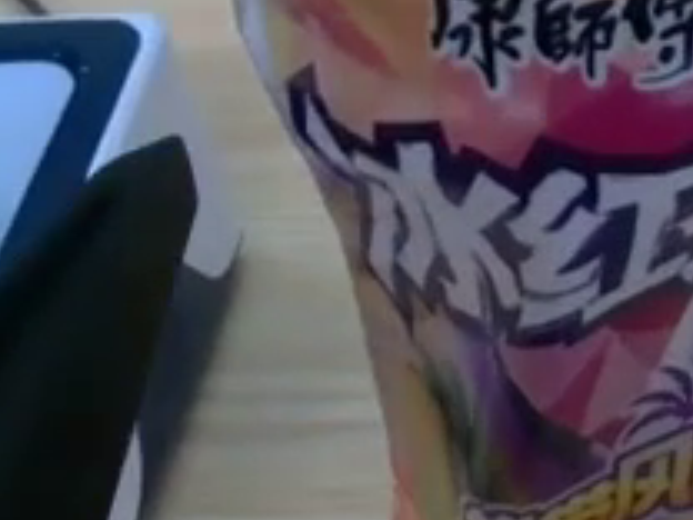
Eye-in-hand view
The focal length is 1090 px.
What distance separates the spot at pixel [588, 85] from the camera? 0.078 metres
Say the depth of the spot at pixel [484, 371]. 0.104 metres
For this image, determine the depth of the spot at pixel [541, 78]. 0.078 metres
